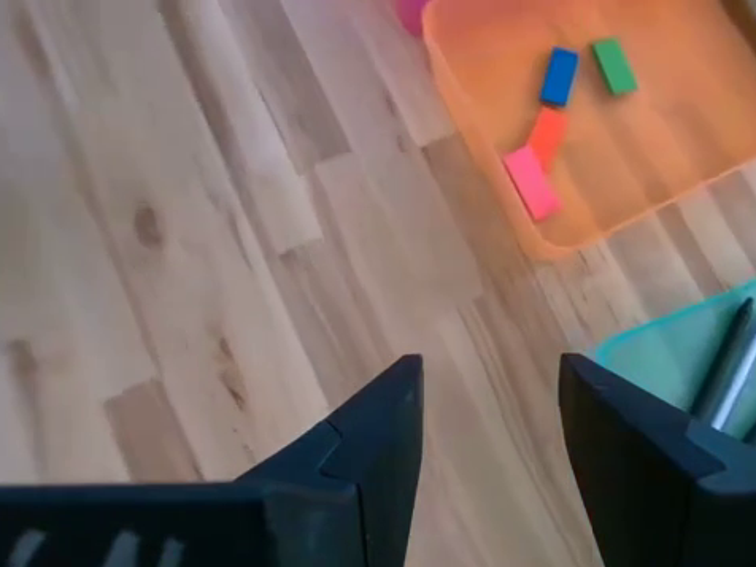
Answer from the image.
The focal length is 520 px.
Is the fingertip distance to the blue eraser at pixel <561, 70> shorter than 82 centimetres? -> yes
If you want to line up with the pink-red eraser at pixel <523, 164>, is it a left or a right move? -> The answer is right.
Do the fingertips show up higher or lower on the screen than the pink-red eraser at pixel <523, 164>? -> The fingertips are lower in the camera image.
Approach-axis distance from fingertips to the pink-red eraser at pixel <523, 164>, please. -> Roughly 275 millimetres ahead of the tips.
